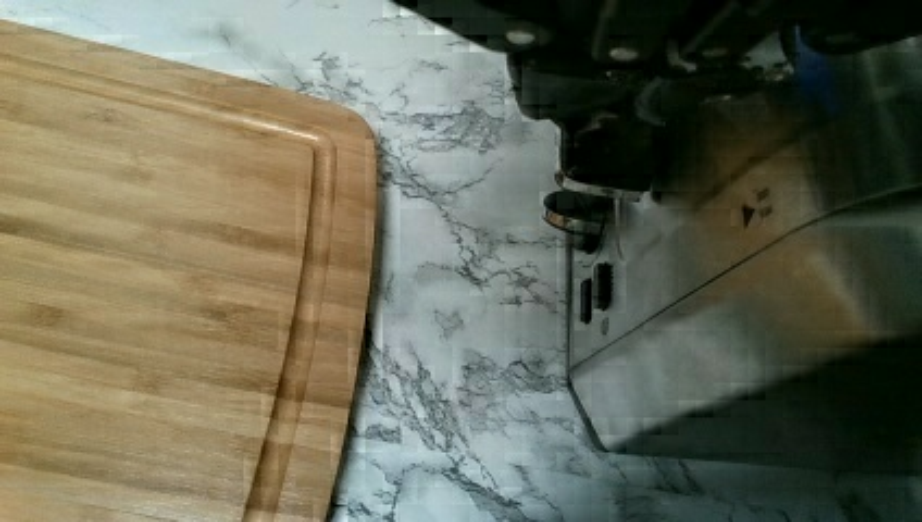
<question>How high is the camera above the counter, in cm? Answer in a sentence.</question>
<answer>It's 26.2 cm up.</answer>
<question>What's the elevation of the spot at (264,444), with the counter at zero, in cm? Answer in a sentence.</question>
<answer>Its height is 1.7 cm.</answer>
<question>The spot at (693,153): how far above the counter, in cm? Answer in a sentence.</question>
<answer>Its height is 12.4 cm.</answer>
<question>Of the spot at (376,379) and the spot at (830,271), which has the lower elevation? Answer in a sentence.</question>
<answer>The spot at (376,379) is lower.</answer>
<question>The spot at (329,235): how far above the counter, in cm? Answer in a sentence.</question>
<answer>Its height is 1.7 cm.</answer>
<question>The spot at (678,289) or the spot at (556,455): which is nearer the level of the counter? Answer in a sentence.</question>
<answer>It's the spot at (556,455).</answer>
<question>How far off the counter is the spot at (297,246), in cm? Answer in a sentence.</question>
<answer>Its height is 1.8 cm.</answer>
